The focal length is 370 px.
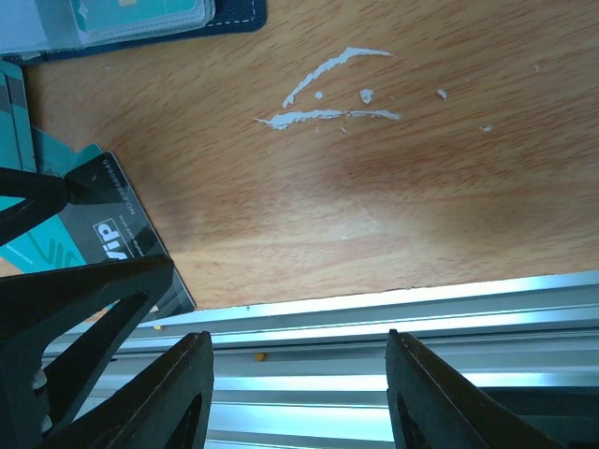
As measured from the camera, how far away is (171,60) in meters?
0.137

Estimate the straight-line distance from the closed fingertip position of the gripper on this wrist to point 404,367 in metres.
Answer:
0.027

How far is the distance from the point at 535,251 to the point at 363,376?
0.285 ft

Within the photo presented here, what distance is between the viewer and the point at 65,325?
0.322 ft

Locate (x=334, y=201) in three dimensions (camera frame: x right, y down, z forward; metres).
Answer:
(0.014, -0.008, 0.136)

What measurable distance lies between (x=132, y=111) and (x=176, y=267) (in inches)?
2.86

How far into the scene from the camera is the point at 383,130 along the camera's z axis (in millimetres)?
121

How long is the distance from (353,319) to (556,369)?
81mm

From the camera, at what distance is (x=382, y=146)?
0.404ft

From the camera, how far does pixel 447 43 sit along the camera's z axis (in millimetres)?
106

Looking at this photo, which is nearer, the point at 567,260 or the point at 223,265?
the point at 567,260

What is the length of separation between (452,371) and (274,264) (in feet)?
0.312

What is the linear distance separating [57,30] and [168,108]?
0.050m

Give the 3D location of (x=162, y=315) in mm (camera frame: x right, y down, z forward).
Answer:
(-70, 49, 191)

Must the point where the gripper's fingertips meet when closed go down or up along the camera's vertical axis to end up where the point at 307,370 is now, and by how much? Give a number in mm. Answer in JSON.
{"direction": "down", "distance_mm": 37}

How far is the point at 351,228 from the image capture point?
138 mm

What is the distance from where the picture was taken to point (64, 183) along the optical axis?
0.175 m

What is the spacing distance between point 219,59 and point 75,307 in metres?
0.093

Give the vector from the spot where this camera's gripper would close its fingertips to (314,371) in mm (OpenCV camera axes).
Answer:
(8, 37, 78)

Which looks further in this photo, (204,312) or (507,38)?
(204,312)

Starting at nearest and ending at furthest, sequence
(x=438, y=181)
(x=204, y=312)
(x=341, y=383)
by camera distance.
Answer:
(x=438, y=181), (x=341, y=383), (x=204, y=312)

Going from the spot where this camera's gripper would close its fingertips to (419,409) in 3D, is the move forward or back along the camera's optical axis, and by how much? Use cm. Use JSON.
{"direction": "back", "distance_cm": 2.0}

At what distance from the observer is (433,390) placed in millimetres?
67

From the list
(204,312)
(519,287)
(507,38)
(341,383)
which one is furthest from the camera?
(204,312)

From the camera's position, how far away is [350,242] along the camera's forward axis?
14.0cm

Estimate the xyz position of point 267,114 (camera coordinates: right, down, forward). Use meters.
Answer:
(-0.011, -0.039, 0.133)

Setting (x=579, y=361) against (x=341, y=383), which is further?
(x=341, y=383)
